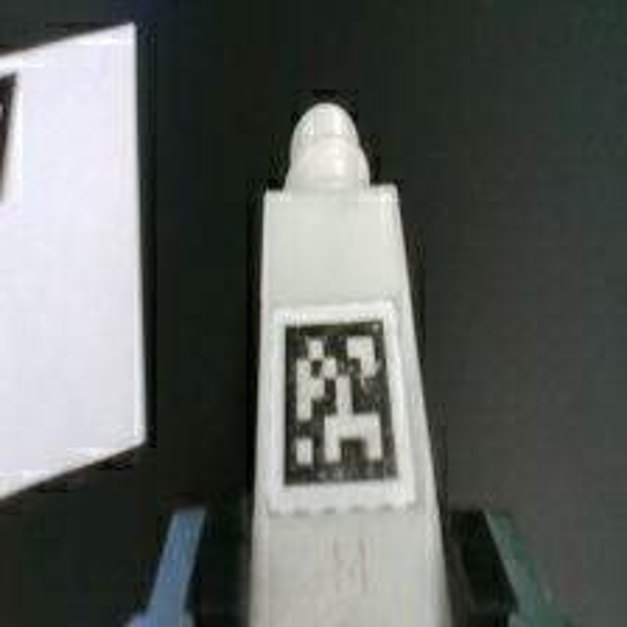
From this vantage point, how far off is the surface at (x=152, y=292)?
(a) 15.8 cm
(b) 49.3 cm
(c) 33.7 cm
(d) 23.1 cm

(a) 15.8 cm

The surface at (x=174, y=172) — depth?
(a) 28.3 cm
(b) 17.9 cm

(b) 17.9 cm

Could you estimate how far the surface at (x=68, y=446) is from the camera?
(a) 13.7 cm
(b) 7.6 cm
(c) 4.2 cm
(d) 2.4 cm

(a) 13.7 cm

Which of the surface at (x=505, y=183) and the surface at (x=356, y=68) is at the front, depth-wise?
(a) the surface at (x=505, y=183)
(b) the surface at (x=356, y=68)

(a) the surface at (x=505, y=183)

Along the viewing direction, how far away is the surface at (x=485, y=359)?
(a) 9.6 cm
(b) 14.6 cm
(c) 6.3 cm

(b) 14.6 cm

What's the camera's distance to the surface at (x=76, y=79)?
(a) 4.9 cm
(b) 12.4 cm
(c) 19.9 cm
(d) 7.8 cm

(c) 19.9 cm

